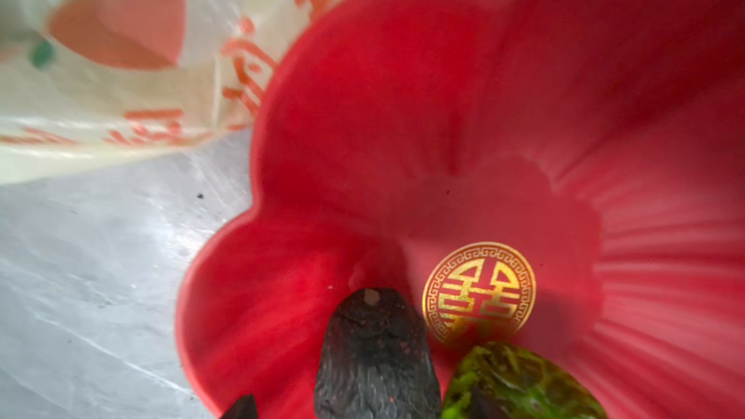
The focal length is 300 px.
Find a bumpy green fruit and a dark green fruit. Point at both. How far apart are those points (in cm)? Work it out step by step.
Bumpy green fruit: at (551, 407), depth: about 12.4 cm
Dark green fruit: at (376, 388), depth: about 11.4 cm
Offset across the image: about 7.3 cm
Depth offset = 12.4 - 11.4 = 1.0 cm
Straight-line distance = sqrt(offset across the image^2 + depth offset^2) = sqrt(7.3^2 + 1.0^2) = 7.4 cm
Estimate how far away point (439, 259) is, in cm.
15.4
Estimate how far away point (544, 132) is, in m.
0.133
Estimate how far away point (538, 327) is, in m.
0.168
